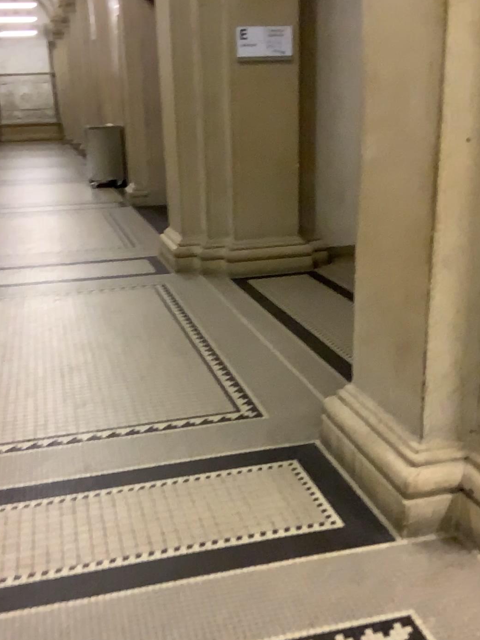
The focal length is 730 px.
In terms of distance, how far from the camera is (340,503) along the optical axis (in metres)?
2.48

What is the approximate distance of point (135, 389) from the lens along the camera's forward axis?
355 cm

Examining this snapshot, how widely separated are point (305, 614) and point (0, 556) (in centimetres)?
96

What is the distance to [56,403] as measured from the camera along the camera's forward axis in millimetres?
3413

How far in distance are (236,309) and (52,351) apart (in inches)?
49.0

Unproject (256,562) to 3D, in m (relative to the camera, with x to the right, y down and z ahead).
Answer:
(0.05, 0.73, 2.17)

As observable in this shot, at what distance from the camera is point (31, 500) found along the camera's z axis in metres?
2.56

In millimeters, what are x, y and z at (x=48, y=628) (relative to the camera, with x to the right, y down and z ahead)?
(-504, 814, 1895)

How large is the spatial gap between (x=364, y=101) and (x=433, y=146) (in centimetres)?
29

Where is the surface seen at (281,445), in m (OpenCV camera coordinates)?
(0.17, 0.50, 2.93)

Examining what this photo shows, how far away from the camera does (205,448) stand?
2.92 metres

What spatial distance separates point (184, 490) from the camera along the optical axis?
2.62 meters

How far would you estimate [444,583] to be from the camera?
6.70ft

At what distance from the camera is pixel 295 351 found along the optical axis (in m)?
3.98

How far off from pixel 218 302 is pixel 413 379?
2.71 meters

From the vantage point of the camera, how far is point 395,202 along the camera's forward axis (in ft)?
7.41

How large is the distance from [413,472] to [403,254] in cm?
67
